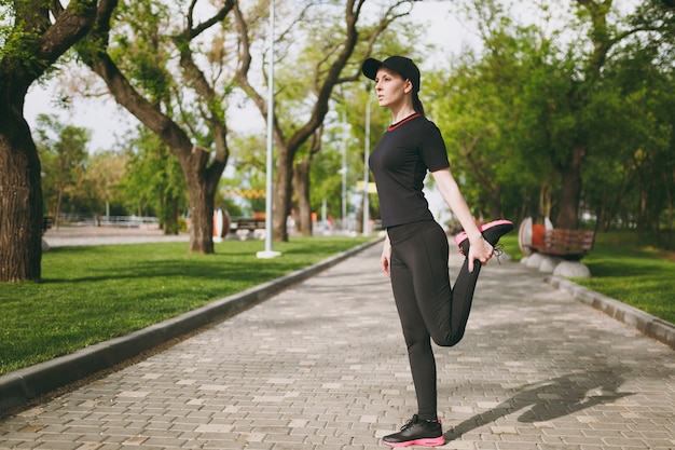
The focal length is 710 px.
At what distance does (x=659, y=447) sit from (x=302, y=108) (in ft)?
121

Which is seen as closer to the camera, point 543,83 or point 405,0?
point 543,83

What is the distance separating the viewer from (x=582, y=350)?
22.3 feet

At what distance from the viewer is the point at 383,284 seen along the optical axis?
1355cm

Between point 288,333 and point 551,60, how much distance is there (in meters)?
15.4

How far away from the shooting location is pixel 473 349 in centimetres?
680

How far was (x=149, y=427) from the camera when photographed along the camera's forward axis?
4070 mm

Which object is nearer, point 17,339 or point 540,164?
point 17,339

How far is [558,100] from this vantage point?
1930 cm

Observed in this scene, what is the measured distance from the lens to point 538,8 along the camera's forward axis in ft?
73.6

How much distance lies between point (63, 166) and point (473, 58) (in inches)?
1406

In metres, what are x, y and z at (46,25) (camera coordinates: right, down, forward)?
(-4.35, -2.99, 10.56)

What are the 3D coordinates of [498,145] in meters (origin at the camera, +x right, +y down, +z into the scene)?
(7.10, -3.52, 31.08)

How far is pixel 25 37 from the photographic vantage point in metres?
9.65

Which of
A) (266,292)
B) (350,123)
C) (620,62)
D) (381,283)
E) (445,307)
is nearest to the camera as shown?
(445,307)

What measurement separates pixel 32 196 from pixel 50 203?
55.6 meters

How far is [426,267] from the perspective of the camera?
11.9 ft

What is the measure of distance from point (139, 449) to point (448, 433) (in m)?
1.68

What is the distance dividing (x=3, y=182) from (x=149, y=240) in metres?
22.1

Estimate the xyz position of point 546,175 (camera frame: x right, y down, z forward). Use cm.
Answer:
(774, -184, 2616)

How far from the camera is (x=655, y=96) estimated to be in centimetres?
2217

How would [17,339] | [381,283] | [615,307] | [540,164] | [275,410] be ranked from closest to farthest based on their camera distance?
[275,410]
[17,339]
[615,307]
[381,283]
[540,164]

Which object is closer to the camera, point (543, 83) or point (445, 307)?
point (445, 307)
